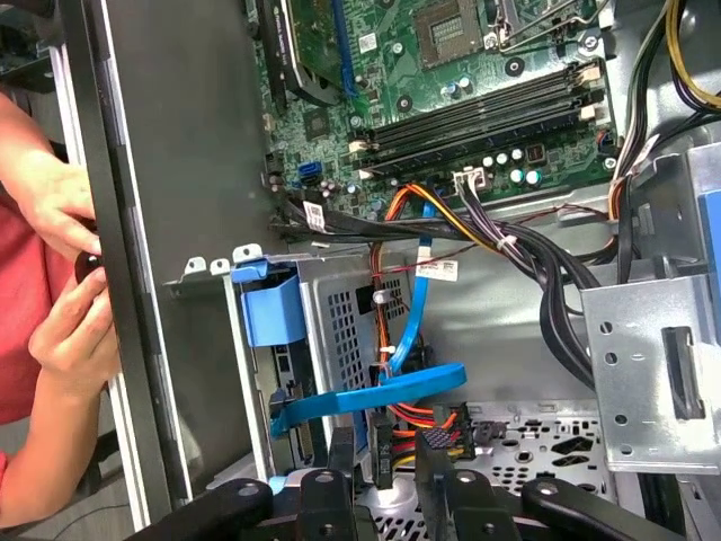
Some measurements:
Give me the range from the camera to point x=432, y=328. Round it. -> 34 centimetres
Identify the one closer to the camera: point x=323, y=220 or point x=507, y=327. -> point x=323, y=220
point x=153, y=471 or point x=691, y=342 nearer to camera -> point x=691, y=342
